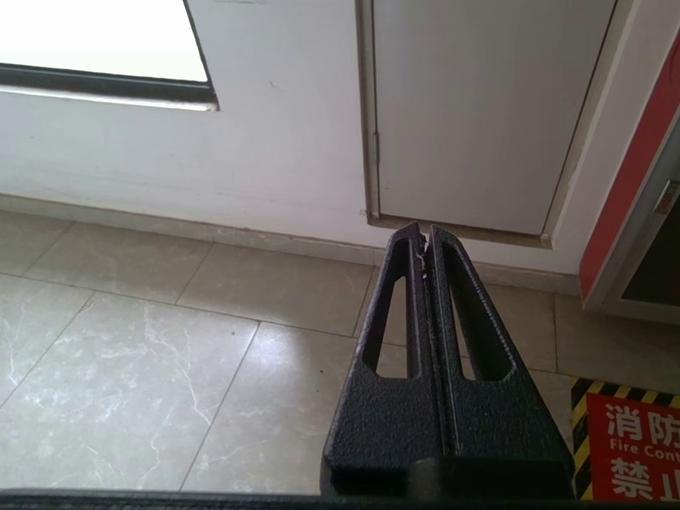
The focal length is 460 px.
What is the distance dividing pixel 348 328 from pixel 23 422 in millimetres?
908

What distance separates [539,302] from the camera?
54.36 inches

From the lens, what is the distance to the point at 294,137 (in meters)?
1.285

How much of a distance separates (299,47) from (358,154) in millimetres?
309

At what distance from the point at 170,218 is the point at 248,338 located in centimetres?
56.0

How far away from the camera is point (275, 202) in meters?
1.480

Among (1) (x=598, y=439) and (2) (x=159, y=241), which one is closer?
(1) (x=598, y=439)

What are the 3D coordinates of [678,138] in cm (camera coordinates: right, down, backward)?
(64.0, -22.2, -80.8)

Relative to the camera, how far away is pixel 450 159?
1.231 metres

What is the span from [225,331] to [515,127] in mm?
1000

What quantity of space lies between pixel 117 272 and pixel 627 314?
5.171 ft

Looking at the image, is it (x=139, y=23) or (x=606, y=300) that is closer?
(x=606, y=300)

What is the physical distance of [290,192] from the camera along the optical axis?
1434mm

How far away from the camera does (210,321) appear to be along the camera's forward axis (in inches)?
56.88

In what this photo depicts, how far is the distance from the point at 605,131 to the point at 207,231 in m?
1.257

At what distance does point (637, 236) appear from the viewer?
3.215 ft

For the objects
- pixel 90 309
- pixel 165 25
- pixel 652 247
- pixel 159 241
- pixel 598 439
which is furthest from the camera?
pixel 159 241

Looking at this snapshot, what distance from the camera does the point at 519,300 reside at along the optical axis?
55.08 inches

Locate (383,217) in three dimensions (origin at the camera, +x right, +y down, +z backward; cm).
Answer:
(13.7, -11.8, -143.2)

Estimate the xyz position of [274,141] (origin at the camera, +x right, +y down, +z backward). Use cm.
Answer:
(-18.1, -31.9, -131.4)

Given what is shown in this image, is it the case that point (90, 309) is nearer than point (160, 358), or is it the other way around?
point (160, 358)

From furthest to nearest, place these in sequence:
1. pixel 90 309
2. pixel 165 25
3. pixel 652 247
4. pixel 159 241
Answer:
1. pixel 159 241
2. pixel 90 309
3. pixel 165 25
4. pixel 652 247

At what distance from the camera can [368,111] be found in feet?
3.897
